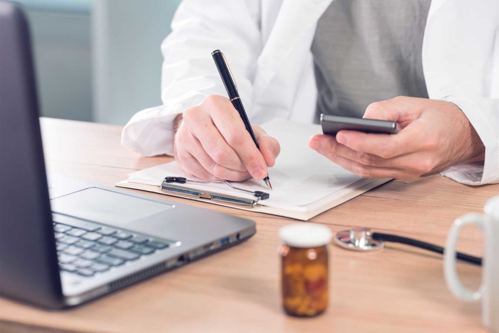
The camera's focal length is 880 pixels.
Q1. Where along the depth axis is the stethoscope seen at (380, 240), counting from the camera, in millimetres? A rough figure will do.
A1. 823

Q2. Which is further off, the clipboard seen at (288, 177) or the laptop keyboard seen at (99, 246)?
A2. clipboard

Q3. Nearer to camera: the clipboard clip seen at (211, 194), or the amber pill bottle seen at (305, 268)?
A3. amber pill bottle

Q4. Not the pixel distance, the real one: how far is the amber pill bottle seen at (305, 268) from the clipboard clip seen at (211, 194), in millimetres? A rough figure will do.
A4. 283

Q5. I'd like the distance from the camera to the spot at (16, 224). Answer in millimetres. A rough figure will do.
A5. 671

